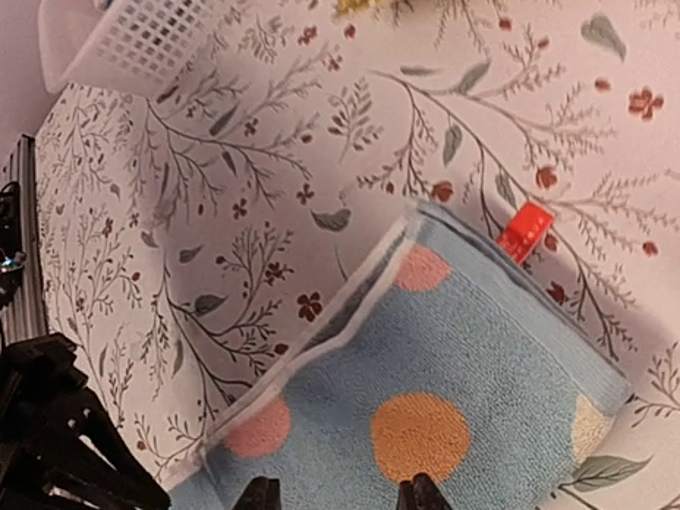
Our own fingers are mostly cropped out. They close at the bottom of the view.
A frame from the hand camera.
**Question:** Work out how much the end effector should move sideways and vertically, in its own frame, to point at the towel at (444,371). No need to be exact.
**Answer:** right by 46 mm / down by 49 mm

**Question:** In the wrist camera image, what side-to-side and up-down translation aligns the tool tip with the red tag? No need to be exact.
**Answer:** right by 86 mm / up by 5 mm

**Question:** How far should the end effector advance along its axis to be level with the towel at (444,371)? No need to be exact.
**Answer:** around 96 mm

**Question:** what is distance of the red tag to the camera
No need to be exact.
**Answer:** around 207 mm

